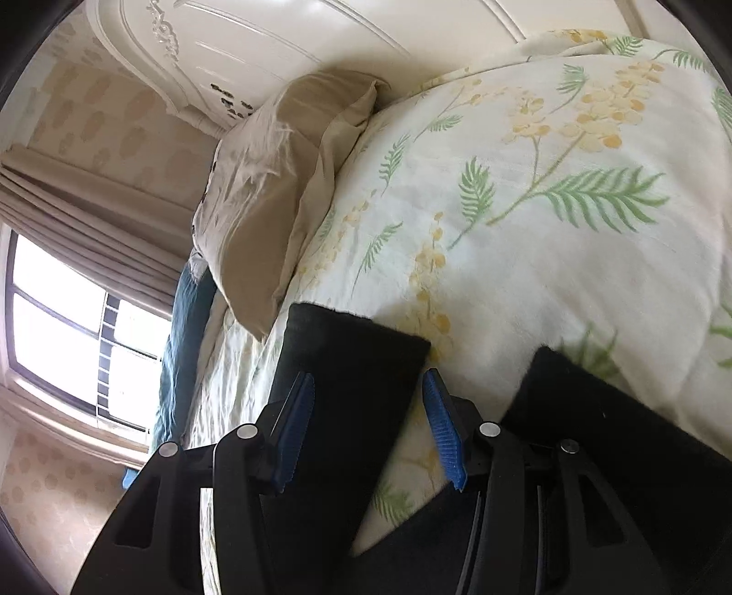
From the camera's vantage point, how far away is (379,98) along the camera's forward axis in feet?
0.970

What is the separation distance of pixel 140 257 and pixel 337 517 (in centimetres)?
155.7

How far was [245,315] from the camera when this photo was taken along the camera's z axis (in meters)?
0.329

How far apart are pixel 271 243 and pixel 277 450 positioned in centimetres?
28.9

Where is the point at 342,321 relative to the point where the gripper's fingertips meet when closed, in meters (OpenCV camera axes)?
(-0.014, -0.030, 0.003)

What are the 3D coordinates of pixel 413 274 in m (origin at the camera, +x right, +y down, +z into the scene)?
(0.023, -0.018, 0.147)

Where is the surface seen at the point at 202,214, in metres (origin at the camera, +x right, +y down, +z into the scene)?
(-0.384, -0.214, 0.538)

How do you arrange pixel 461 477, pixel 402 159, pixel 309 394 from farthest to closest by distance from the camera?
pixel 402 159
pixel 309 394
pixel 461 477

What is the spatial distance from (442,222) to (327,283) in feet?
0.378

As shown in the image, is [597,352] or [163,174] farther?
[163,174]

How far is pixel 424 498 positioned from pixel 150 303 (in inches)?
60.40

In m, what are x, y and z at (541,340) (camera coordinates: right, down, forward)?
(0.058, 0.011, 0.082)

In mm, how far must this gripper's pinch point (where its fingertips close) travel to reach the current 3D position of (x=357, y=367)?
12

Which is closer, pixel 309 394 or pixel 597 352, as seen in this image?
pixel 597 352

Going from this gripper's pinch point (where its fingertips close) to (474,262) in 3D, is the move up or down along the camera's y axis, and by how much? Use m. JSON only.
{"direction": "up", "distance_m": 0.056}

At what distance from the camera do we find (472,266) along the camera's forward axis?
116mm

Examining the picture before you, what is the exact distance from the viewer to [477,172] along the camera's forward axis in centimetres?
13.0

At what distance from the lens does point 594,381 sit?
0.063 meters

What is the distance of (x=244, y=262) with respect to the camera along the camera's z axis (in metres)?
0.319

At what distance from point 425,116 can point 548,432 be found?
0.235m

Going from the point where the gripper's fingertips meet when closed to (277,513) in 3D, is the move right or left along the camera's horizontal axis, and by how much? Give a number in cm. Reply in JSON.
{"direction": "left", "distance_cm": 4.9}

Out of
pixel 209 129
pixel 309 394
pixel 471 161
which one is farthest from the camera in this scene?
pixel 209 129

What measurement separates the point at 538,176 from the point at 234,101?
2.478 feet

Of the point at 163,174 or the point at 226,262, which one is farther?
the point at 163,174

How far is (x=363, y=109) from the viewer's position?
0.938 ft

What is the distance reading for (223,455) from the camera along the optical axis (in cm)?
6.2

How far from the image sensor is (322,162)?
0.290 m
